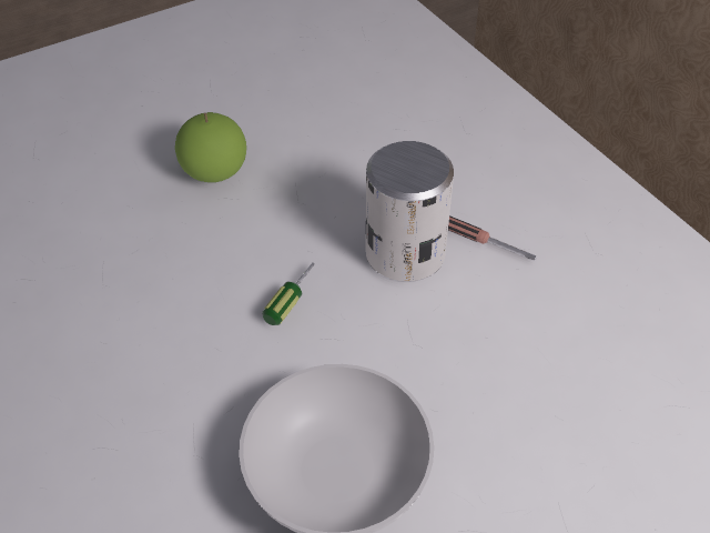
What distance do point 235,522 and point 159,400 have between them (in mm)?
128

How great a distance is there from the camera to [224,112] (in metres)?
0.954

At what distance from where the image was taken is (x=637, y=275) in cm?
79.3

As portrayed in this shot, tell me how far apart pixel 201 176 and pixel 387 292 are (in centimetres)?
22.2

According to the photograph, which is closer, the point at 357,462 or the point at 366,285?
the point at 357,462

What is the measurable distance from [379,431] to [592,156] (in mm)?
403

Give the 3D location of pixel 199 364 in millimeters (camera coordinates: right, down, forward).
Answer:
(-131, 83, 730)

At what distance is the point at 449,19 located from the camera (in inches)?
97.67

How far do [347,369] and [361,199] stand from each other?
0.235 metres

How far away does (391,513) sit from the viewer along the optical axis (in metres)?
0.619

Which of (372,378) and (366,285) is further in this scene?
(366,285)

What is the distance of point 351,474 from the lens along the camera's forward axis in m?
0.657

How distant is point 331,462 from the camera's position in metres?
0.664

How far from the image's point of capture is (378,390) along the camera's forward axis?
0.680 metres

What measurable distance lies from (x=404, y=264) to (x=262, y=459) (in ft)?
0.715

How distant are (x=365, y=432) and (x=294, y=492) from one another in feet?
0.242

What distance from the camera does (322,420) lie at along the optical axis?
68.6cm

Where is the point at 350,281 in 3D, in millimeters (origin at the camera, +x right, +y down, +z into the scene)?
(-5, 14, 791)

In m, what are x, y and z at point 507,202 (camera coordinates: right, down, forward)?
(0.151, -0.063, 0.858)

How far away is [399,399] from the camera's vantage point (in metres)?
0.670
